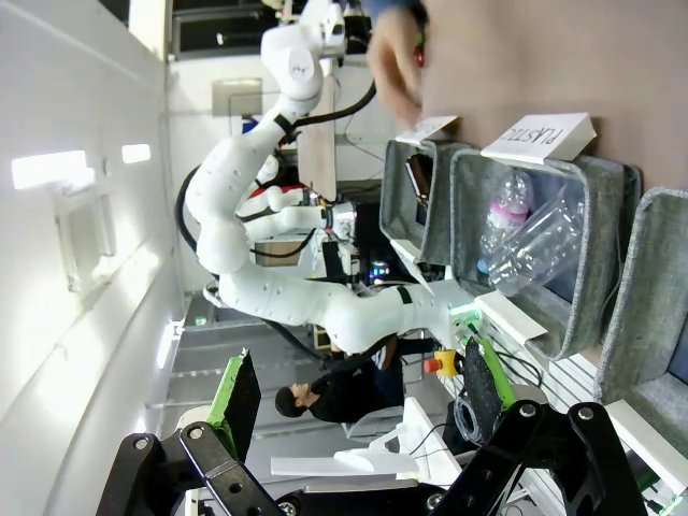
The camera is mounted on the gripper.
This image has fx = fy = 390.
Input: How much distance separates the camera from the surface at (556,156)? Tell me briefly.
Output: Around 0.36 m.
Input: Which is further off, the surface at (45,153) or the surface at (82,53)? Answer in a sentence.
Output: It's the surface at (82,53).
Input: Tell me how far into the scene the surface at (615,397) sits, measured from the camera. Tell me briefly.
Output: Close to 0.32 m.
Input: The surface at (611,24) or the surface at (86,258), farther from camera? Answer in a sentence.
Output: It's the surface at (86,258).
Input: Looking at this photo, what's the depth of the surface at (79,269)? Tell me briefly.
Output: 2.16 m or so.
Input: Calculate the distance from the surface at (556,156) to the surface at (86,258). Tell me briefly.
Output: approx 2.80 m
